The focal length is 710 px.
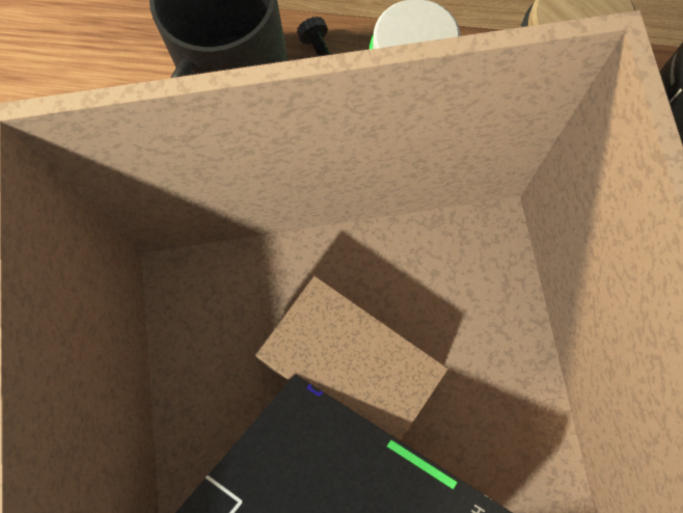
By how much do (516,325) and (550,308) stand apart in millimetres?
26

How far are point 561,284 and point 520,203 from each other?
0.084 metres

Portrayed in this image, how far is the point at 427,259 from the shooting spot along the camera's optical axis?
0.517 meters

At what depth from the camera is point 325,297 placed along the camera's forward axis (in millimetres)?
461

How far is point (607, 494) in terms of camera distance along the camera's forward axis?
0.440m

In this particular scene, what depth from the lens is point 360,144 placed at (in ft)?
1.299

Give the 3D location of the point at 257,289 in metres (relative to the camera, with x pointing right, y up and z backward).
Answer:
(-0.060, -0.023, -0.514)

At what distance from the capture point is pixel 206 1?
0.518 meters

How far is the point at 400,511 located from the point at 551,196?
214mm

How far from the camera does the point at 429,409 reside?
0.489 meters

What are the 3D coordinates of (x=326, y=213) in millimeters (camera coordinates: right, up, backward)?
(-11, 30, -499)

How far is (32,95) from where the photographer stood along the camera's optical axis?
1.849 feet

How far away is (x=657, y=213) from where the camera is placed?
317mm

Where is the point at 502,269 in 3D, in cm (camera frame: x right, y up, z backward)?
(11.6, -0.9, -51.4)

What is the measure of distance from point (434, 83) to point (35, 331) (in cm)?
21.7

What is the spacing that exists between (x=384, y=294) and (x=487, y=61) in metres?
0.220

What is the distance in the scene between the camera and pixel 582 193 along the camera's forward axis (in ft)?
1.319

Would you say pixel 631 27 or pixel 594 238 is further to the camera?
pixel 594 238

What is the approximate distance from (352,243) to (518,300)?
125 mm
